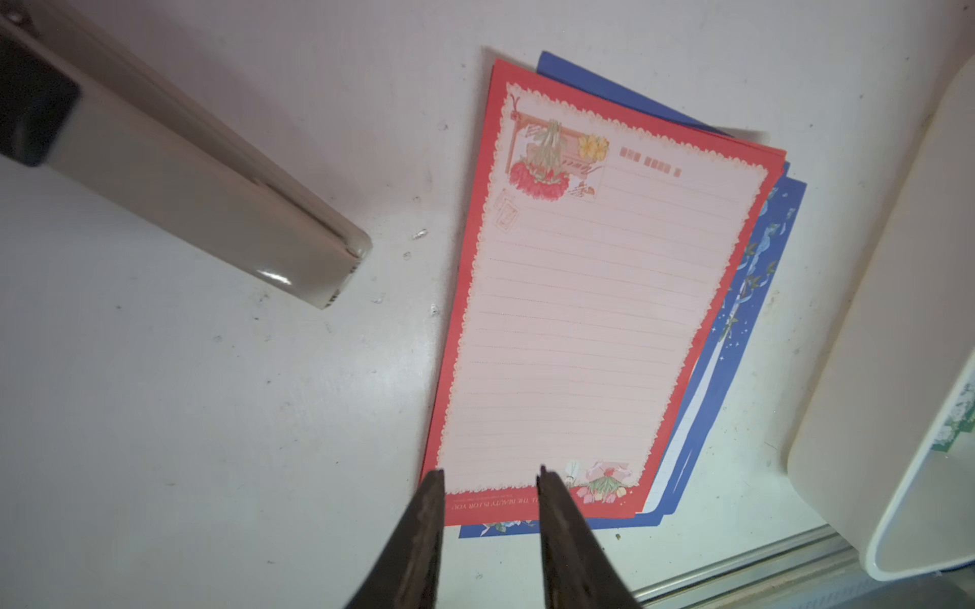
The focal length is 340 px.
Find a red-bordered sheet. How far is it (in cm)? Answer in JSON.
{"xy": [590, 315], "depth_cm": 20.2}
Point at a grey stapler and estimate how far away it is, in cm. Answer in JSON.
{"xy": [212, 211], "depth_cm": 10.9}
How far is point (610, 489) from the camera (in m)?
0.25
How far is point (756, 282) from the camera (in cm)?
22.5
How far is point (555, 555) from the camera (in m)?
0.08
